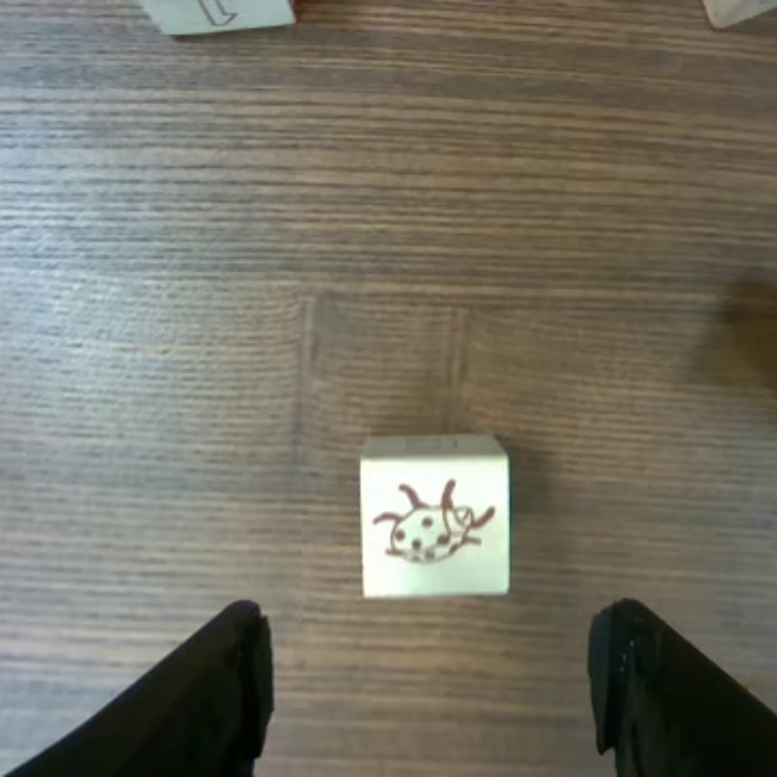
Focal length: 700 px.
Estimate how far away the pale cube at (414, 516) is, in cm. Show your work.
True span: about 3.0 cm
Opposite edges: (361, 516), (508, 516)
Span in pixels = 508 - 361 = 147 px
Distance = focal length * true span / span in pixels = 700 * 3.0 / 147 = 14.3 cm
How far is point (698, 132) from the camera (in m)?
0.169
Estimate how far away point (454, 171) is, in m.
0.168
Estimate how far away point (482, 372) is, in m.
0.172
